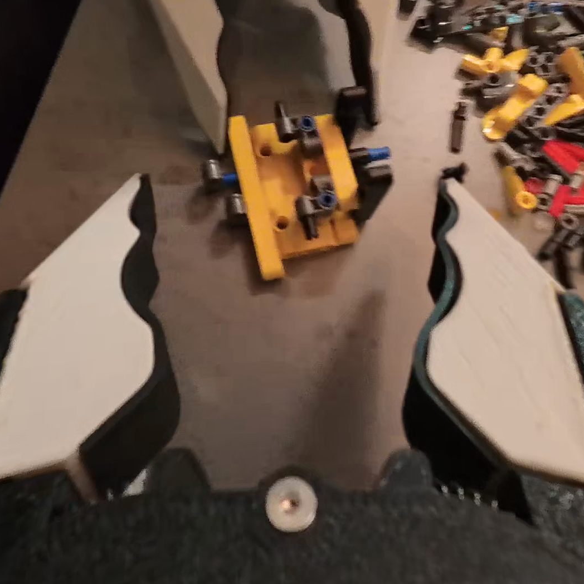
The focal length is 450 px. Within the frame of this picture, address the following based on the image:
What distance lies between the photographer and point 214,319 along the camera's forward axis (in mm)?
171

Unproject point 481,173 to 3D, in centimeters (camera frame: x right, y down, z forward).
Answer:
(8.3, -5.4, 18.8)

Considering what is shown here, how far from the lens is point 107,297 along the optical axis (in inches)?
3.46

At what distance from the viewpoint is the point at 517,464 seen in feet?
0.21

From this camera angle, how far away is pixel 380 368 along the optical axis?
6.72 inches

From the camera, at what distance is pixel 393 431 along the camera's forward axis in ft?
0.55

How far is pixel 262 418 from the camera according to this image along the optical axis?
0.17 m

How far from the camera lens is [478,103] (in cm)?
19.5

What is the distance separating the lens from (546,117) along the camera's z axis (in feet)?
0.61

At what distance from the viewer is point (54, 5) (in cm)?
19.2
